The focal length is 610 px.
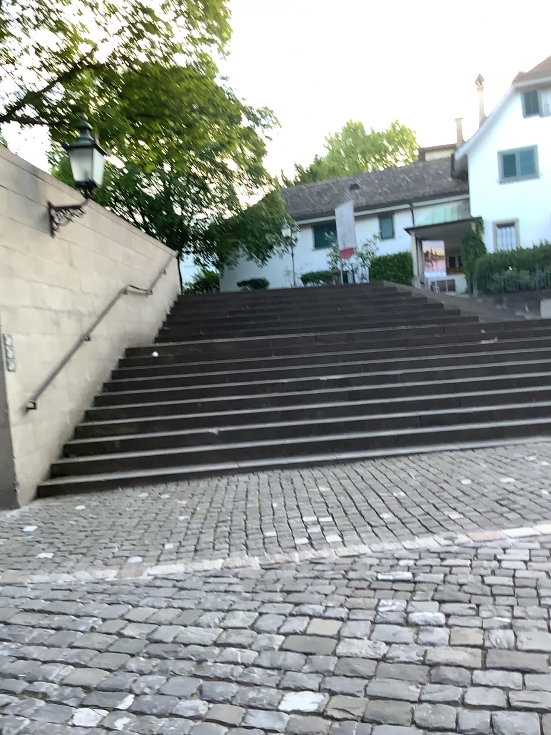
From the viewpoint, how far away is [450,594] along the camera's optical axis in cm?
302

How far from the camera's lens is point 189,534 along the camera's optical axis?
4.37 m

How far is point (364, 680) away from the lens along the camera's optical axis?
2.33 m

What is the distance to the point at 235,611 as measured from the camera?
3.05 meters

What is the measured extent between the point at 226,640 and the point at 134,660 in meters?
0.41

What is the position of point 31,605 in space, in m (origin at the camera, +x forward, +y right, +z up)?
(3.32, -1.32, -1.33)

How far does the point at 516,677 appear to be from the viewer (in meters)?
2.25

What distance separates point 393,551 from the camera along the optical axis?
3699 millimetres

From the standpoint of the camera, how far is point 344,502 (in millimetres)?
4781

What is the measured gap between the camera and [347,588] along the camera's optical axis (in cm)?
320

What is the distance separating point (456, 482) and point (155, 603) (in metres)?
2.75

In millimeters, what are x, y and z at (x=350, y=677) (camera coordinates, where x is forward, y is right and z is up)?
(2361, 293, -1226)

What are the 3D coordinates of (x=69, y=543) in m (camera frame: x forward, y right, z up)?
(4.38, -1.47, -1.31)

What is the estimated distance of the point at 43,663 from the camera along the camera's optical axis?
268cm
